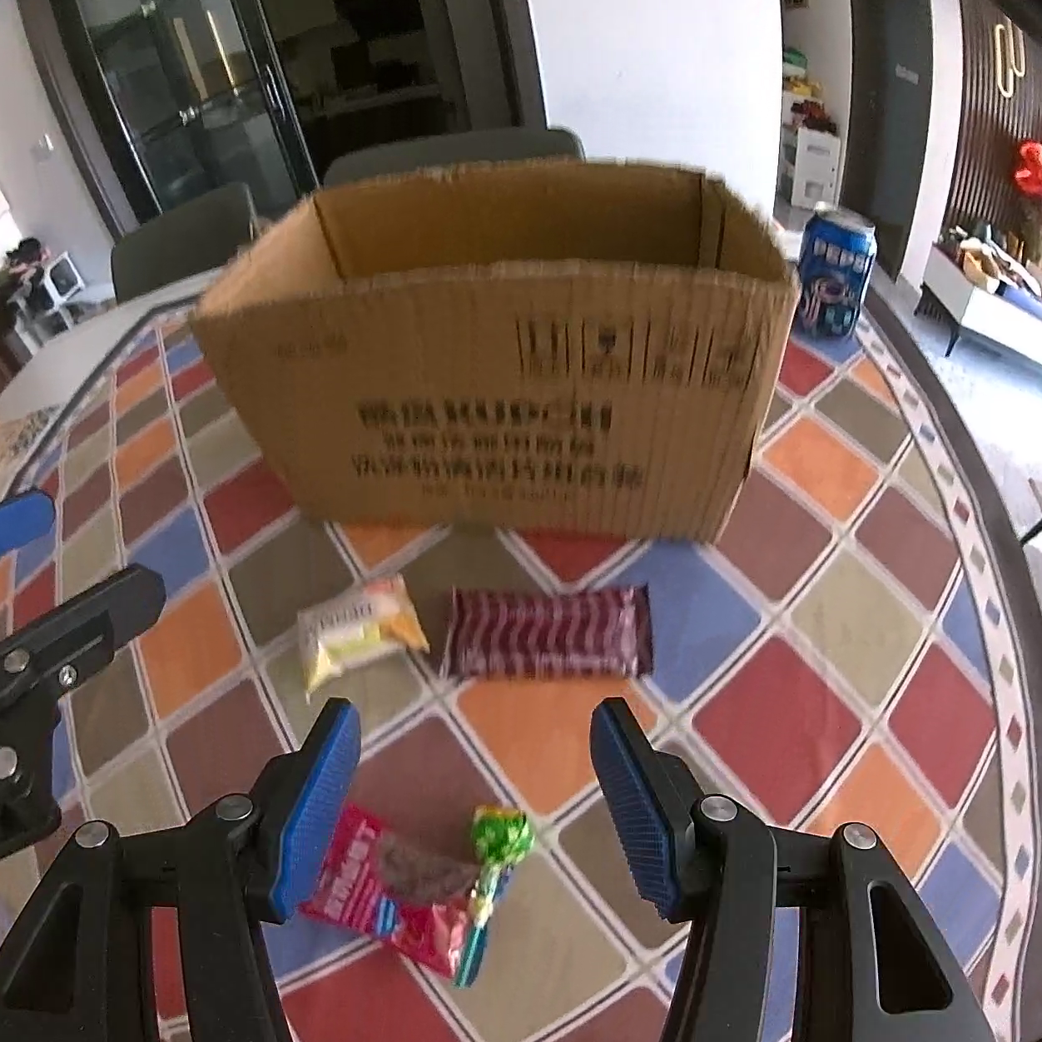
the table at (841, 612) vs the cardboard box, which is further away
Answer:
table
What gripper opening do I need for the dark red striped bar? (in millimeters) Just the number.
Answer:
38
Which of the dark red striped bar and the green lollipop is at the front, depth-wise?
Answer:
green lollipop
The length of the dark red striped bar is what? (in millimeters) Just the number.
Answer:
92
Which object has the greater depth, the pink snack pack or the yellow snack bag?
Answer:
yellow snack bag
